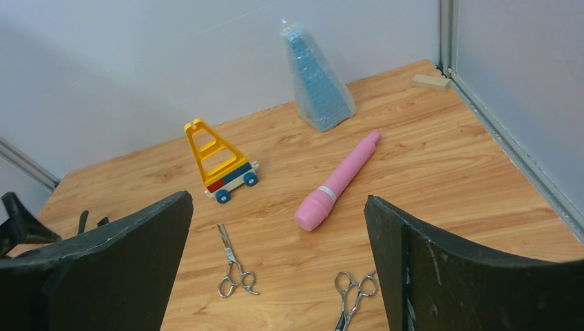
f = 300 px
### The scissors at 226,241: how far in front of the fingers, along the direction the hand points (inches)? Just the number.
6

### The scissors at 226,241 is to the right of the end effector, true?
No.

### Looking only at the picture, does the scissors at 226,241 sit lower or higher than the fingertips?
Lower.

